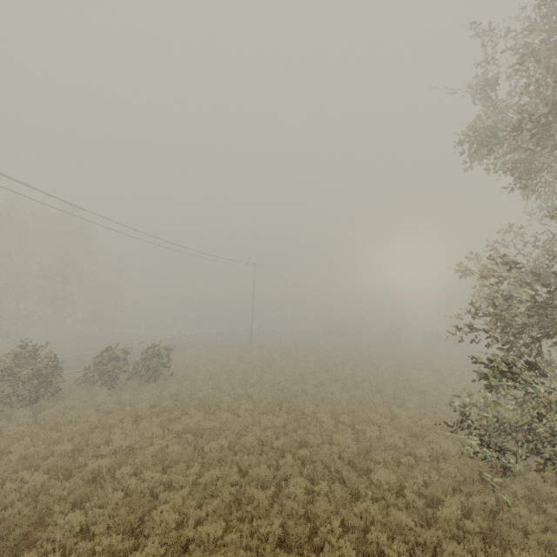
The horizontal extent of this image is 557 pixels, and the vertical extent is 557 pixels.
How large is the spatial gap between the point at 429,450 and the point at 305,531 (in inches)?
267

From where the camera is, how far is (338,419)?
1422 centimetres

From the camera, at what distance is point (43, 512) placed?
7.10 meters

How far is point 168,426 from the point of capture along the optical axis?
12.0 m

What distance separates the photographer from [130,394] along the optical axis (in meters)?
17.0

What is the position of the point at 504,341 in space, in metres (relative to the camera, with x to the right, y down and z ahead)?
(5.36, 1.50, 6.61)

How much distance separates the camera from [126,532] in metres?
6.60

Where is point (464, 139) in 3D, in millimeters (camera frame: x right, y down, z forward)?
(5666, -4233, 8492)

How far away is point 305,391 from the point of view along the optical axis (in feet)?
60.4

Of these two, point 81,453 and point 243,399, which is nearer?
point 81,453

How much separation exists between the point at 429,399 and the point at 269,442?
11265mm

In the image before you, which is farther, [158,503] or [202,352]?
[202,352]

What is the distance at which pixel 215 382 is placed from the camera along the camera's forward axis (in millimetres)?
19000

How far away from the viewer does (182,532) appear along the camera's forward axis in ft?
21.4

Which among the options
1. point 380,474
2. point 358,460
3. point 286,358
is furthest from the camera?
point 286,358

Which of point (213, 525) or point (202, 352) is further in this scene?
point (202, 352)

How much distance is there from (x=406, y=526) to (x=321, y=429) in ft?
19.7

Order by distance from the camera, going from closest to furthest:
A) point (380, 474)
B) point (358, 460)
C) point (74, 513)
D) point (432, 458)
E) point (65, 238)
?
point (74, 513) → point (380, 474) → point (358, 460) → point (432, 458) → point (65, 238)

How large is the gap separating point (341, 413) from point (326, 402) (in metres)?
2.15

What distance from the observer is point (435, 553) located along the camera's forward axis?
6.55 m
